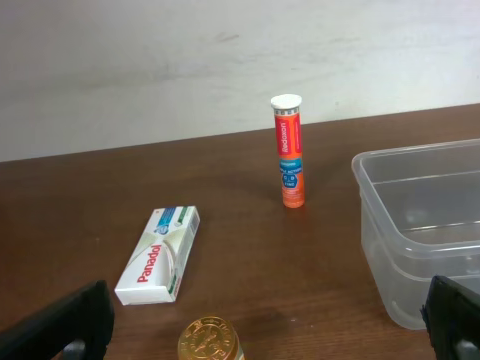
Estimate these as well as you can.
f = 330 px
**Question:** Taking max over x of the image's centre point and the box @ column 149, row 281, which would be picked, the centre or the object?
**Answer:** The centre

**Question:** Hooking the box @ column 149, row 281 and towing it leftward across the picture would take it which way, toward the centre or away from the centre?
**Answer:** Away from the centre

